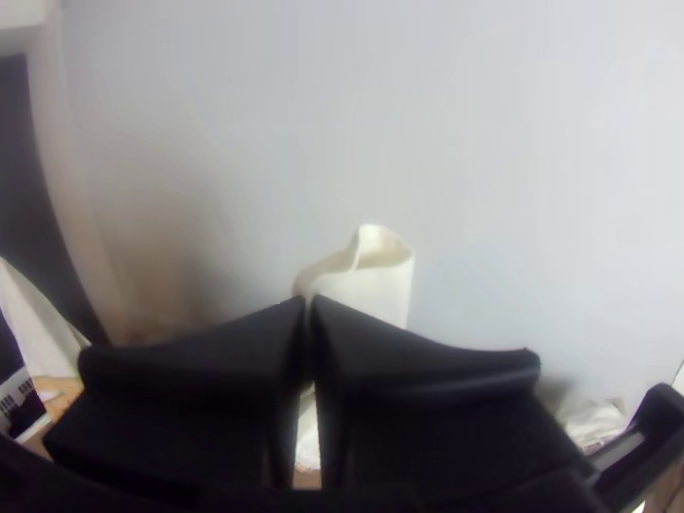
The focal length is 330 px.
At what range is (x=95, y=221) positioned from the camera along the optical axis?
977mm

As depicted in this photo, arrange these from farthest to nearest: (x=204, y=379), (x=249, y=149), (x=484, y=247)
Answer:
(x=249, y=149)
(x=484, y=247)
(x=204, y=379)

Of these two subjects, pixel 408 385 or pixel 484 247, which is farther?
pixel 484 247

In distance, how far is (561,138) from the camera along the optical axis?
395mm

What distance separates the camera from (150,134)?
0.673 meters

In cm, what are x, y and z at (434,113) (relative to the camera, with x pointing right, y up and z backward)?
(14.7, 21.4, -45.2)

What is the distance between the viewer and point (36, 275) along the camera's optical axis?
3.627 ft

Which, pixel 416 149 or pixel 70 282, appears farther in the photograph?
pixel 70 282

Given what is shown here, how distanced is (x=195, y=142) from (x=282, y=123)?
0.235m

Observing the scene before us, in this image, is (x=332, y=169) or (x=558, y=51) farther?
(x=332, y=169)

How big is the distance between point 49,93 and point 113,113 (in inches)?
23.61

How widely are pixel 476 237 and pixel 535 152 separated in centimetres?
17.4

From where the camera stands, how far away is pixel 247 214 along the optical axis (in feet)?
2.198

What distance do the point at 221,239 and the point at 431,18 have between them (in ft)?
2.093

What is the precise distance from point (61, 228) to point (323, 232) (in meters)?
1.502

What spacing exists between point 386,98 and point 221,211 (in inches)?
17.24

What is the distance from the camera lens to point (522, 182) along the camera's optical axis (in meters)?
0.452

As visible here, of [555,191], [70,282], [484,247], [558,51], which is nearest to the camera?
[558,51]

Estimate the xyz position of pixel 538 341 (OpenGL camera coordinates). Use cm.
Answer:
(40.2, -18.4, -56.6)

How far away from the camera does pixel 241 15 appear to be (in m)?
0.464

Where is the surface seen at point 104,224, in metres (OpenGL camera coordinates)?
(-0.858, 0.092, -0.952)

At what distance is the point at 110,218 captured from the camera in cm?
91.1

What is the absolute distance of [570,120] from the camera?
37.6 cm
